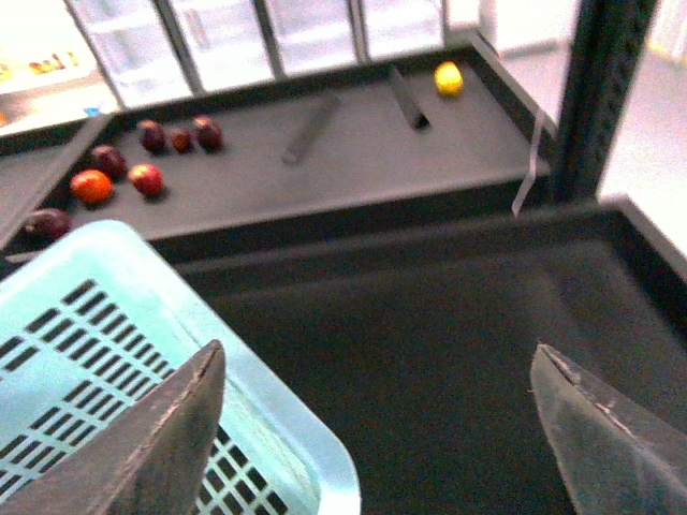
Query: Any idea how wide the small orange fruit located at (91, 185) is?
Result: 9.5cm.
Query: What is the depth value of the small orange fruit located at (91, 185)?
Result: 106.2cm.
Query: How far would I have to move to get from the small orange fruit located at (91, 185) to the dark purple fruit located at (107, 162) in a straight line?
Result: 10.8cm.
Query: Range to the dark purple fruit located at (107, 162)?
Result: 114.0cm.
